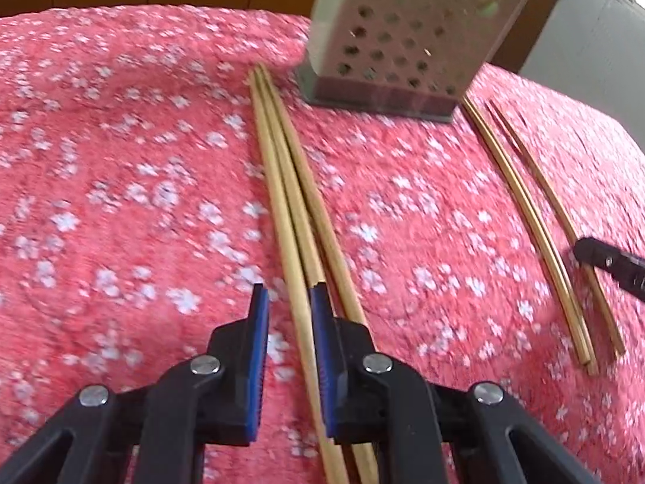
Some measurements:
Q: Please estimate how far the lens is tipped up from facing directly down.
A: ~38°
